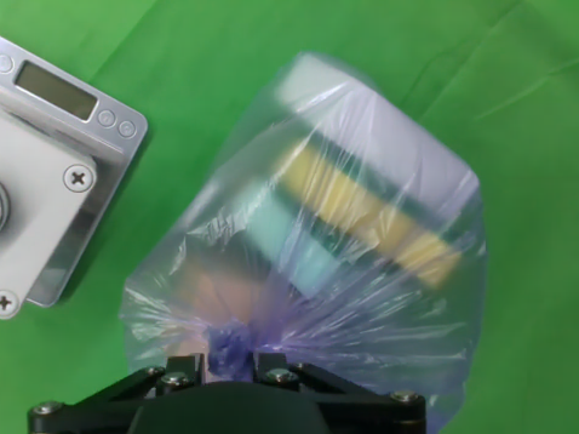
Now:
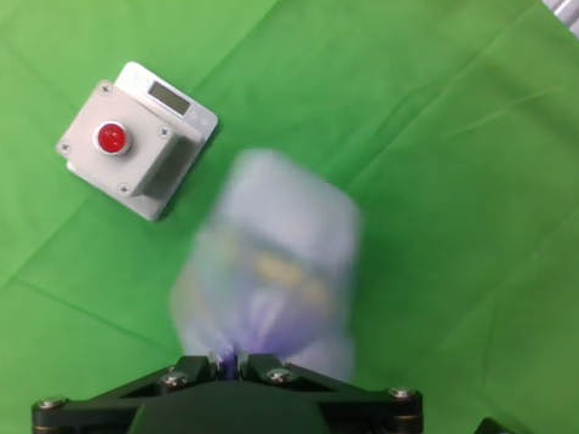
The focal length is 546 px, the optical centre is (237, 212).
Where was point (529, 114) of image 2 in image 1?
[577, 82]
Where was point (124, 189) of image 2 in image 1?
[3, 302]
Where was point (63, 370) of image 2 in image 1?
out of view
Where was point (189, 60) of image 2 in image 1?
[83, 18]
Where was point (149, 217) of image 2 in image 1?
[45, 302]
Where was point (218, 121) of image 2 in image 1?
[148, 125]
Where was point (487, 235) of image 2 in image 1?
[527, 250]
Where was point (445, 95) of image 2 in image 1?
[476, 60]
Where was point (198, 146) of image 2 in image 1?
[120, 169]
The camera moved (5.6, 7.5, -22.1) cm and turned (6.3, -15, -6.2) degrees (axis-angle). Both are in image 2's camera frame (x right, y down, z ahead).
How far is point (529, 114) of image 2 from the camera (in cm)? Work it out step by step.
Same point in image 1: (577, 82)
Lens distortion: small
With the camera's turn undone = (577, 82) rotated by (-6.3, 15, 6.2) degrees = (823, 175)
Shift in x = 823 - 529 = 294 px
Pixels from centre = 823 - 237 = 586 px
Depth = (focal length × move right - pixels from centre × move ahead) / shift = (546 × 5.6 - 586 × (-22.1)) / 294 = (3057.6 - (-12950.6)) / 294 = 16008.2 / 294 = 54.4 cm
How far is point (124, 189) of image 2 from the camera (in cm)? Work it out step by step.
Same point in image 1: (3, 302)
Lens distortion: small
With the camera's turn undone = (3, 302) rotated by (-6.3, 15, 6.2) degrees = (144, 339)
Shift in y = 339 - 189 = 150 px
Pixels from centre = 339 - 212 = 127 px
Depth = (focal length × move down - pixels from centre × move ahead) / shift = (546 × 7.5 - 127 × (-22.1)) / 150 = (4095 - (-2806.7)) / 150 = 6901.7 / 150 = 46.0 cm
